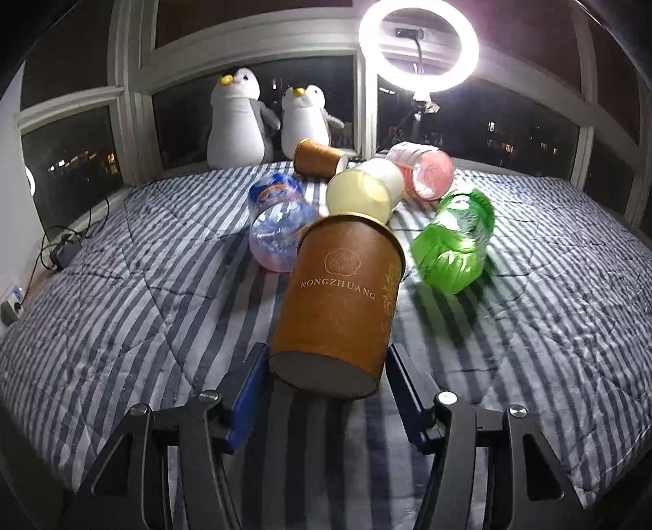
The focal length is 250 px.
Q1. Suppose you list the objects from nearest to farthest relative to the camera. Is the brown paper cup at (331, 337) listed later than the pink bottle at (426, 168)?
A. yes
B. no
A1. B

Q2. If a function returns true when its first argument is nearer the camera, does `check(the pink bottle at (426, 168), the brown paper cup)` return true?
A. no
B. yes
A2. A

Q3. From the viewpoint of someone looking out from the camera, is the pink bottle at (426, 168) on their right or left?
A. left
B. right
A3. B

